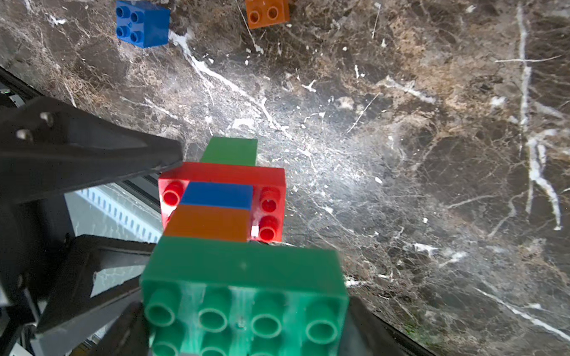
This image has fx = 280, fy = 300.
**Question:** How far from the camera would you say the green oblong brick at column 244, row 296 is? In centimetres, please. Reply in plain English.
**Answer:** The green oblong brick at column 244, row 296 sits about 8.7cm away.

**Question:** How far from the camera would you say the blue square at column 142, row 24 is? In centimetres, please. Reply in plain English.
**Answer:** The blue square at column 142, row 24 sits about 23.2cm away.

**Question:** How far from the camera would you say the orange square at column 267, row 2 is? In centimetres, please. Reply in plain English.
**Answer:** The orange square at column 267, row 2 sits about 22.0cm away.

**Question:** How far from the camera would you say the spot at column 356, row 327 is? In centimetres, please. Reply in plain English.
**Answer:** The spot at column 356, row 327 sits about 8.7cm away.

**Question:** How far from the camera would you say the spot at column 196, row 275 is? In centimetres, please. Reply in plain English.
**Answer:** The spot at column 196, row 275 sits about 8.7cm away.

